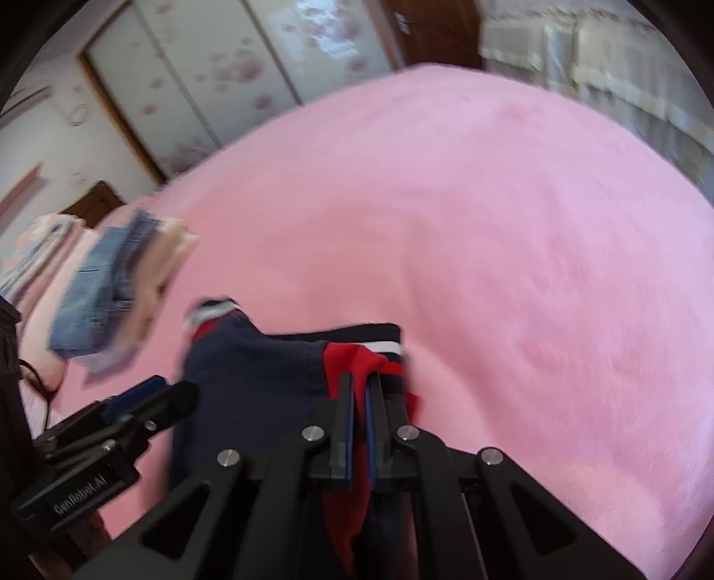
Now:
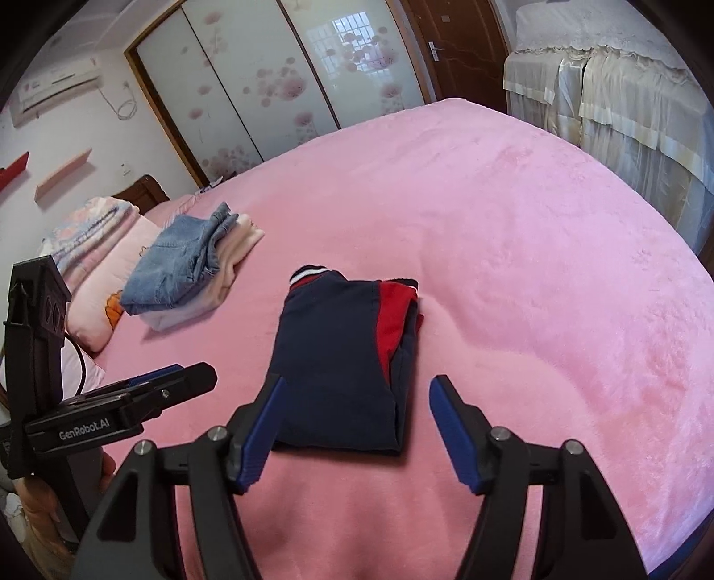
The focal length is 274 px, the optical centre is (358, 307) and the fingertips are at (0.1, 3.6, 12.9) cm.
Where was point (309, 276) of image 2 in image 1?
[210, 322]
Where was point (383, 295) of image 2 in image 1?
[331, 370]
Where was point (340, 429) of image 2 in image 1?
out of view
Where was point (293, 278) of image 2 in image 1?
[192, 322]
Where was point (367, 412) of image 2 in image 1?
out of view
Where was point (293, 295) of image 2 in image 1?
[191, 357]
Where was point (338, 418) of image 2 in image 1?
out of view
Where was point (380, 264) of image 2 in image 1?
[339, 285]
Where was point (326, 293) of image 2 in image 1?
[227, 363]
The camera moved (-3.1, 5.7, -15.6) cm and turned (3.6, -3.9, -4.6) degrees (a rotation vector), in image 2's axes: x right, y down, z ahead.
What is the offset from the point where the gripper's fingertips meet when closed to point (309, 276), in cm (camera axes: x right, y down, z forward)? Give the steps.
Match in image 1: (210, 322)
Lens distortion: too large to triangulate
Estimated depth ≈ 34.1 cm
Right of the camera = (x − centre x) × depth ÷ focal length = (309 − 358) × 34.1 ÷ 274 = -6.1 cm
Down from the camera = (y − centre y) × depth ÷ focal length = (276 − 307) × 34.1 ÷ 274 = -3.9 cm
Offset = (right, down, depth) − fingertips = (-6.1, -3.9, 34.1) − (0.1, 3.6, 12.9) = (-6.2, -7.5, 21.2) cm
Would the fingertips close on that exact spot? no
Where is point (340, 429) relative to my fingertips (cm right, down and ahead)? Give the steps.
Match in image 1: out of view, so can't triangulate
Estimated depth ≈ 22.5 cm
Right of the camera ≈ -1.6 cm
Down from the camera ≈ 10.8 cm
Offset = (right, down, depth) − fingertips = (-1.6, 10.8, 22.5) − (0.1, 3.6, 12.9) = (-1.7, 7.2, 9.6) cm
Would the fingertips close on that exact spot? no
